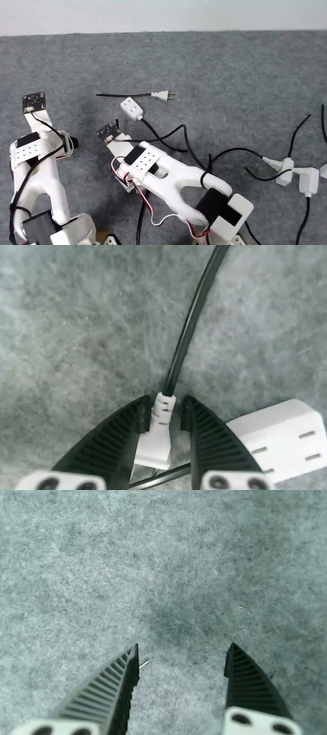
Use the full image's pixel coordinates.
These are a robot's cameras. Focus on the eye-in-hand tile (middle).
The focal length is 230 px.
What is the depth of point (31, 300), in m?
0.105
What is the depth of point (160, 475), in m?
0.127
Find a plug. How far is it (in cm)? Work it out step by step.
Position in the image: (156, 441)
Edge pixels: (150, 467), (166, 396)
Apparent size = √((166 − 150)² + (467 − 396)²) = 73 px
Actual size ≈ 3.9 cm
Distance from the camera = focal length × actual size / apparent size = 230 × 3.9 / 73 = 12.3 cm
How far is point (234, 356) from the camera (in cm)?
11.2
